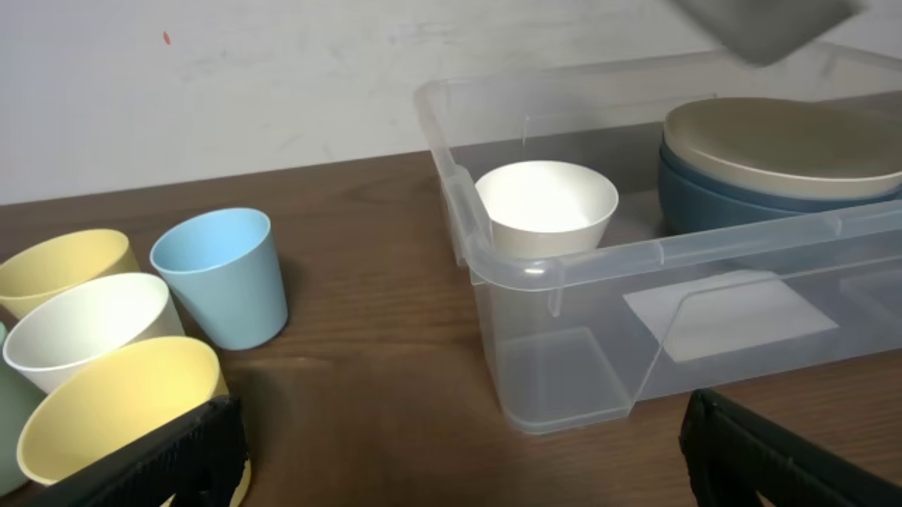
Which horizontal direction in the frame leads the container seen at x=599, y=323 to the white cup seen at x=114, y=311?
Left.
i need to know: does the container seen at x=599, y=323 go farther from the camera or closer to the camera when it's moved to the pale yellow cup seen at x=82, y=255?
Farther.
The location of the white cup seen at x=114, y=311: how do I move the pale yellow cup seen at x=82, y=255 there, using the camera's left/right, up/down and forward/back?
Right by 5.1 centimeters, then down by 3.5 centimeters, then back by 3.8 centimeters.
